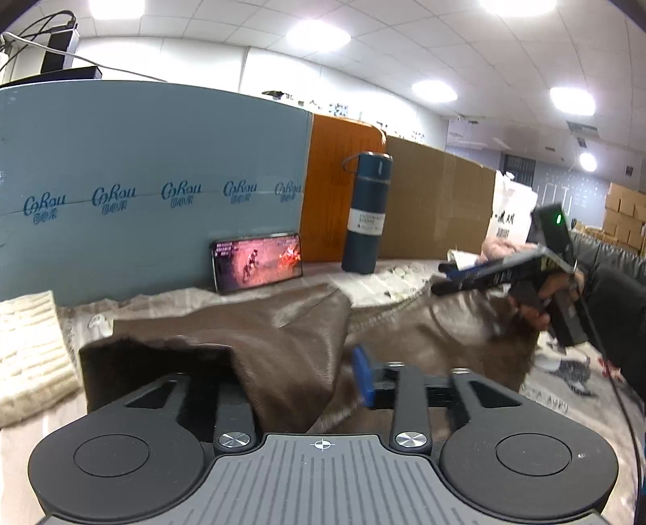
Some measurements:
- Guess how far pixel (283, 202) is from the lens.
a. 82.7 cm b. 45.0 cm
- b.
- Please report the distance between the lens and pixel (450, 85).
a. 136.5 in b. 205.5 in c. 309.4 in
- a.
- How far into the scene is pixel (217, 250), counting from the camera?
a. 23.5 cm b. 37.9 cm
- b.
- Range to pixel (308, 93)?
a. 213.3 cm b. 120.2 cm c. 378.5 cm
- c.
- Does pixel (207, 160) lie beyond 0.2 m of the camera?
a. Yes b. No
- a.
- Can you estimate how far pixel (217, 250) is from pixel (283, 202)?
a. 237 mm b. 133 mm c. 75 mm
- b.
